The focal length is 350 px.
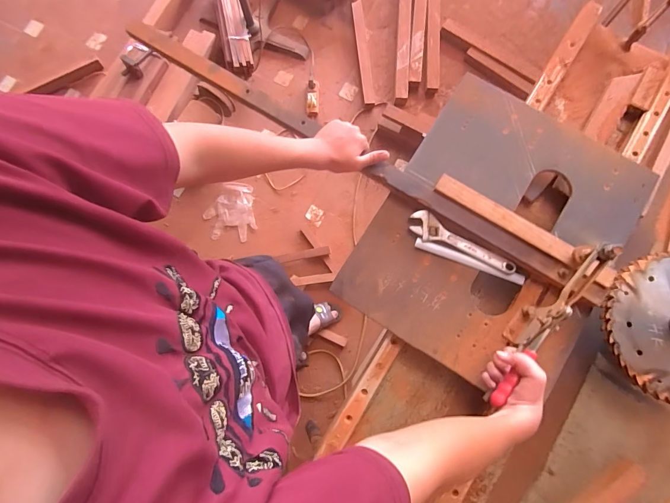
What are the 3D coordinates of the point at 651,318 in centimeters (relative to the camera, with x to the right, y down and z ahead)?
(52.0, 10.9, 57.7)

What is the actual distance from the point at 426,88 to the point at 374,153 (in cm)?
118.9

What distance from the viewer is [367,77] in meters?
1.570

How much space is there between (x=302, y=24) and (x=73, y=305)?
1.931 metres

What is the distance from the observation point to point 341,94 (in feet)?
5.414

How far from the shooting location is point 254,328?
43.7 cm

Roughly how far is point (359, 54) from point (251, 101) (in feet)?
3.879

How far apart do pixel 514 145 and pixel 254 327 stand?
0.569m

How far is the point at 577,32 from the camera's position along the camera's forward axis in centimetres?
72.5

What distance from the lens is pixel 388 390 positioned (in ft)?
2.080

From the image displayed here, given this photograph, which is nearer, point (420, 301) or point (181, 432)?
point (181, 432)

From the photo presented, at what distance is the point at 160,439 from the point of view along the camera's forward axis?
206 millimetres

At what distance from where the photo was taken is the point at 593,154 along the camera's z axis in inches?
25.78

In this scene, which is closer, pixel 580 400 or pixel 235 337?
pixel 235 337

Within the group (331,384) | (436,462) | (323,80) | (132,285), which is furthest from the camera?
(323,80)

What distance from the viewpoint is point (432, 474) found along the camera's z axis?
30.9cm

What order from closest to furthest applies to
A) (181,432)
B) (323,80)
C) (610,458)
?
(181,432), (610,458), (323,80)

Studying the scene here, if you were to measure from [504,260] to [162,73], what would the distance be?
1591 millimetres

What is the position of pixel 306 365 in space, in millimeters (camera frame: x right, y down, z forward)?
(-115, 456, 1414)

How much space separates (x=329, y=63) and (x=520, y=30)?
0.936 metres

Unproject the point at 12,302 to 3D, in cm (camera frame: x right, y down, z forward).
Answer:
(-15.7, 2.5, 17.2)

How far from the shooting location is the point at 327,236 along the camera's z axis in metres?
1.517

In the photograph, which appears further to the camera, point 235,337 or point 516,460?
point 516,460
